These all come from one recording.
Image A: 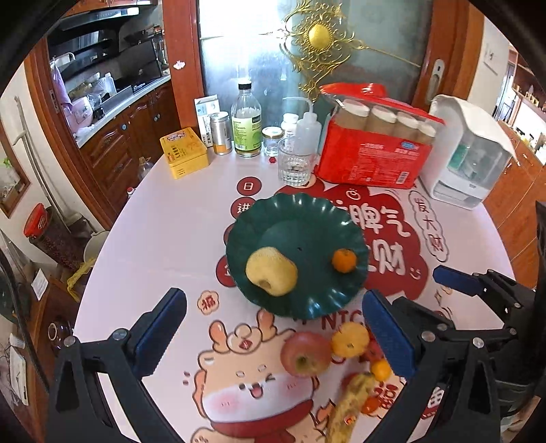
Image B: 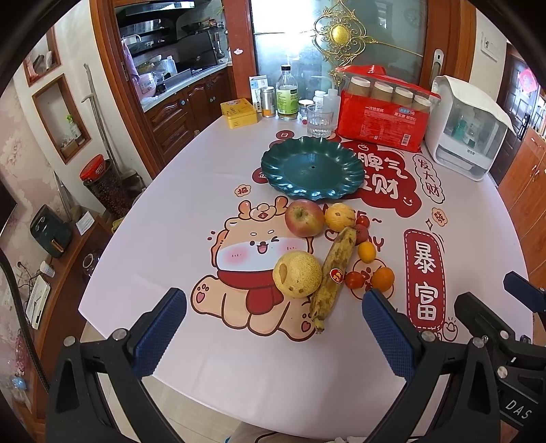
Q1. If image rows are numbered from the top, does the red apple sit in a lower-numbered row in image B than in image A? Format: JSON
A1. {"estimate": "yes"}

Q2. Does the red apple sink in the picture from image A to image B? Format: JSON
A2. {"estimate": "no"}

